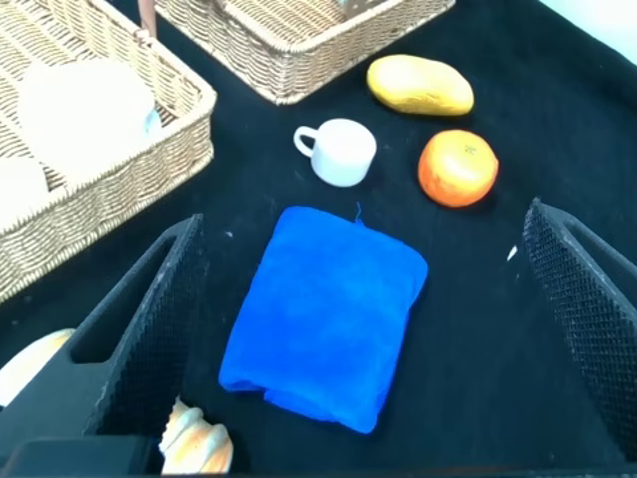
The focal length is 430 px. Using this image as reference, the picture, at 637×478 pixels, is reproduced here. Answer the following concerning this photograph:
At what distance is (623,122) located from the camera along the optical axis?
561 mm

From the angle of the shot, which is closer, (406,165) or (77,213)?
(77,213)

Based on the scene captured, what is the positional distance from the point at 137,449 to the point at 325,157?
338mm

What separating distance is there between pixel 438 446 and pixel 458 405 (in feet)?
0.114

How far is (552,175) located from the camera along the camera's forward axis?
476 millimetres

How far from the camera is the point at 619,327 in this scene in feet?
0.275

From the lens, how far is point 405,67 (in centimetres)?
45.3

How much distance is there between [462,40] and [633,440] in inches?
24.33

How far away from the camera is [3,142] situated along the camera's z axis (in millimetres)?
357

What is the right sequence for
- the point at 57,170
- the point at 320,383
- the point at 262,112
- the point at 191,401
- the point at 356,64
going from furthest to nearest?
the point at 356,64, the point at 262,112, the point at 57,170, the point at 191,401, the point at 320,383

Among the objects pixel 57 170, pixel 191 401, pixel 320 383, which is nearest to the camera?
pixel 320 383

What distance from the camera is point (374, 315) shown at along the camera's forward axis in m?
0.306

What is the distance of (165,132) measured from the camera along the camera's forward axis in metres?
0.318

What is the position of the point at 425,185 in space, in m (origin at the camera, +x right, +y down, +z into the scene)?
(0.104, -0.052, 0.414)

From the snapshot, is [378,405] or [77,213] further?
[77,213]

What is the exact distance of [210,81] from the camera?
0.449 meters

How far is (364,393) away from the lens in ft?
0.862

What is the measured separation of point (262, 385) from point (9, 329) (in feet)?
0.572

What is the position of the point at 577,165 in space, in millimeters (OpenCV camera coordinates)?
(308, -87, 495)

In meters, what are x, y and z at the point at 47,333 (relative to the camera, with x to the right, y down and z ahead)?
(-0.181, 0.063, 0.290)

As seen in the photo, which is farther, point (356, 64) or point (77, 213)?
point (356, 64)

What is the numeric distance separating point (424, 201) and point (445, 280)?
0.285 ft

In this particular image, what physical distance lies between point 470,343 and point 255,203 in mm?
215
